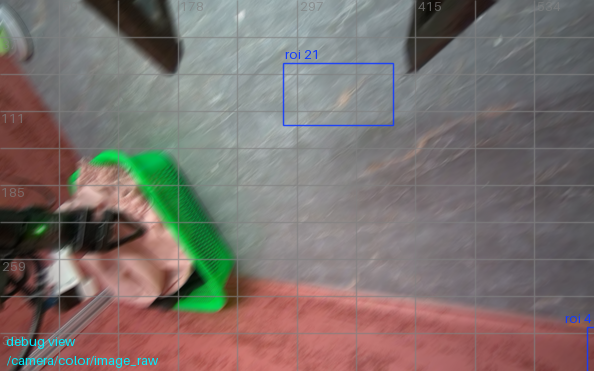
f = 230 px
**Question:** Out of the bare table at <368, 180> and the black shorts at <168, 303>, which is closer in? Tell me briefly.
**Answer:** The bare table, by the look of it.

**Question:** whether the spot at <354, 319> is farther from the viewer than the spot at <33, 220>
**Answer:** yes

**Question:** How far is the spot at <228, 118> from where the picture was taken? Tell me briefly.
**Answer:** The depth is 38.1 cm.

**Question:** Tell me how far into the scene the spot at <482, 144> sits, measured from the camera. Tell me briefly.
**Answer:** Its depth is about 27.3 cm.

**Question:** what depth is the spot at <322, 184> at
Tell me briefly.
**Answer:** 37.5 cm.

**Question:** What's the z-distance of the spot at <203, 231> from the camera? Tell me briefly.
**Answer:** Roughly 49.2 cm.

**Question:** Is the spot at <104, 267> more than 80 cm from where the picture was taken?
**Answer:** no

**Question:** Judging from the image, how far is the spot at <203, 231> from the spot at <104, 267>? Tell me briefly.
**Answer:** Around 20.7 cm.

